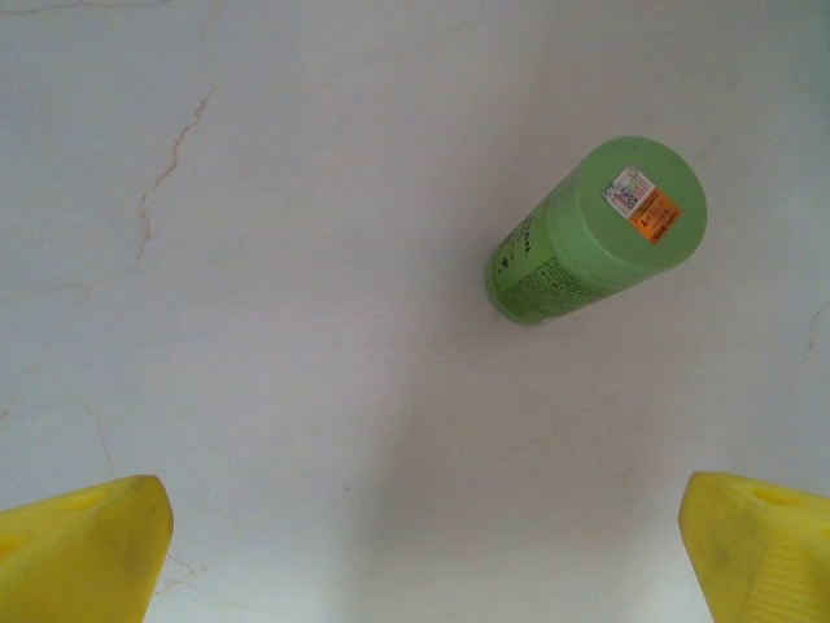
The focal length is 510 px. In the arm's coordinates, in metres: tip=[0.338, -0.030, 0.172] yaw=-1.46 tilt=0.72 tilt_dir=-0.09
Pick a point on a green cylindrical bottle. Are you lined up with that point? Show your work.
Green cylindrical bottle: at (624, 219)
Spot straight below the gripper: (368, 464)
Gap right in the picture: about 0.076 m
Gap up in the picture: about 0.081 m
Picture right, in the arm's axes = (cos(yaw), sin(yaw)) = (cos(-1.46), sin(-1.46)) = (0.111, -0.994)
Picture up, in the arm's axes = (-sin(yaw), cos(yaw)) = (0.994, 0.111)
Move = gap right * picture right + gap up * picture up = 0.076 * (0.111, -0.994) + 0.081 * (0.994, 0.111) = (0.089, -0.067) m
New position = tip + move = (0.338, -0.030) + (0.089, -0.067) = (0.427, -0.097) m
Distance to move = sqrt(0.089^2 + (-0.067)^2) = 0.111 m
Lined up (within 0.02 m)? 0.111 >= 0.02, so no
